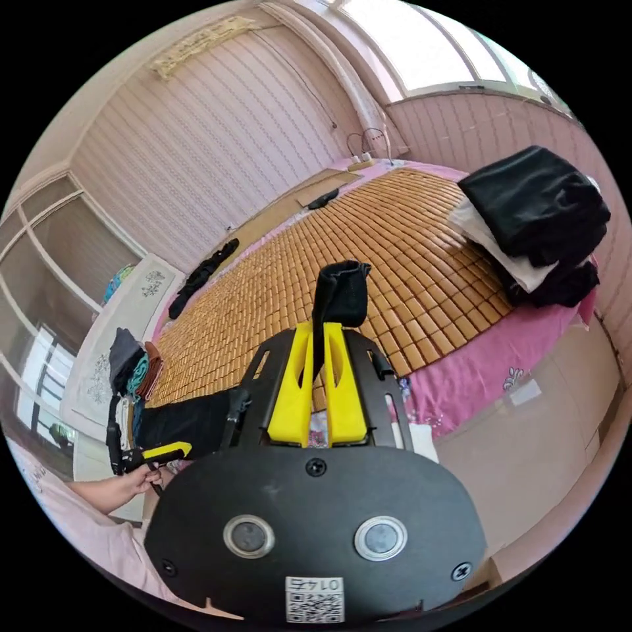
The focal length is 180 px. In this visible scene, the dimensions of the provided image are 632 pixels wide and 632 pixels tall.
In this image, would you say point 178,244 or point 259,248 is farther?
point 178,244

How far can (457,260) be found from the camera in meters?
0.26

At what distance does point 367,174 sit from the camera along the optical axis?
2.358ft

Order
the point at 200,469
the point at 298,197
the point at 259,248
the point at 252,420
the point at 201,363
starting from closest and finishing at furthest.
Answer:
the point at 200,469 < the point at 252,420 < the point at 201,363 < the point at 259,248 < the point at 298,197

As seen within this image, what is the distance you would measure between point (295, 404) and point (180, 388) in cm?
66.3

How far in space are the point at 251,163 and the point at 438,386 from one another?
1.83 m

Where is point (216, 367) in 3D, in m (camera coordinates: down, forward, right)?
(0.120, 0.457, -0.278)

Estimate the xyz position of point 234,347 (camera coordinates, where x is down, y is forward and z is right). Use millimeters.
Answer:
(66, 462, -223)

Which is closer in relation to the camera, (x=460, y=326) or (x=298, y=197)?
(x=460, y=326)

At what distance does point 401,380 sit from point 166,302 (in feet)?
6.19

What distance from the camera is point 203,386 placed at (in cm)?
44.2

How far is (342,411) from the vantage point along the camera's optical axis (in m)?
0.07

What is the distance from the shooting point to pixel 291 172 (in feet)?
4.14

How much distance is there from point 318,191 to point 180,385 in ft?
3.71

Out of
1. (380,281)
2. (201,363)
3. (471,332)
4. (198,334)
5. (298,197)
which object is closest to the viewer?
(471,332)

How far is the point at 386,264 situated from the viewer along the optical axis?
34.6 centimetres

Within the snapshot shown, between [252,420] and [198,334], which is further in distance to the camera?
[198,334]

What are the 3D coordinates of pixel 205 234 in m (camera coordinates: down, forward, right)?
(-0.862, 1.469, -1.087)

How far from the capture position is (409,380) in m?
0.22

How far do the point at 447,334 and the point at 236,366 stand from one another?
434mm

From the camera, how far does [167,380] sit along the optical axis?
0.60 m

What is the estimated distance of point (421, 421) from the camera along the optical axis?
0.19 metres

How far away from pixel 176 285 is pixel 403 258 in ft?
6.58
